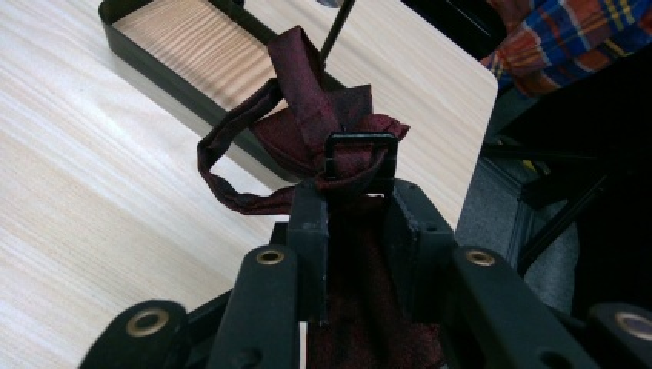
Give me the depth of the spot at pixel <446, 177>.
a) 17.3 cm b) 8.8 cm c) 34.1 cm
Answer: c) 34.1 cm
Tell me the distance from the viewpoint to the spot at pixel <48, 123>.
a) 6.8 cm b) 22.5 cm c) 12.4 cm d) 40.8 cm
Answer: b) 22.5 cm
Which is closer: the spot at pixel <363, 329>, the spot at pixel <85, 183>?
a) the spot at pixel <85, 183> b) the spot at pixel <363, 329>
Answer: b) the spot at pixel <363, 329>
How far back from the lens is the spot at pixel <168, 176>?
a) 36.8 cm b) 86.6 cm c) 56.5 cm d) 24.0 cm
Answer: d) 24.0 cm
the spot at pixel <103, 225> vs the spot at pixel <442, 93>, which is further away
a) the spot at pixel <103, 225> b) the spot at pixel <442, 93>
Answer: b) the spot at pixel <442, 93>
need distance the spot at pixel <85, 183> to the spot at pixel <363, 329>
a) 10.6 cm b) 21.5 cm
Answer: b) 21.5 cm
